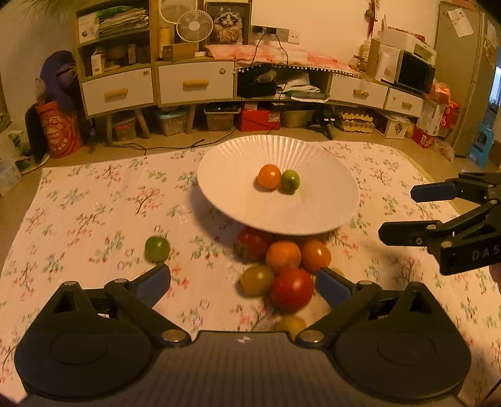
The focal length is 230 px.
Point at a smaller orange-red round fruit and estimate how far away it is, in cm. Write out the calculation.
Position in the image: (268, 177)
Opposite edges: (265, 188), (274, 165)
Size in pixels = √((274 - 265)² + (188 - 165)²) = 25 px
Actual size ≈ 3.4 cm
Distance from the camera = focal length · actual size / size in pixels = 230 · 3.4 / 25 = 31.3 cm
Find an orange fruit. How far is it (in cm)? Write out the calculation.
Position in the image: (282, 255)
Opposite edges: (265, 259), (300, 251)
Size in pixels = √((300 - 265)² + (259 - 251)²) = 36 px
Actual size ≈ 3.5 cm
Distance from the camera = focal length · actual size / size in pixels = 230 · 3.5 / 36 = 22.4 cm
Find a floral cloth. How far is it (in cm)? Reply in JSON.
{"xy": [91, 218], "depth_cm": 26.6}
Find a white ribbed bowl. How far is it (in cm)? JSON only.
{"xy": [324, 202], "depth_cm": 28.8}
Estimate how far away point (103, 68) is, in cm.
80.5
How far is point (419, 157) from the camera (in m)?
1.265
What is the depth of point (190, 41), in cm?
90.9
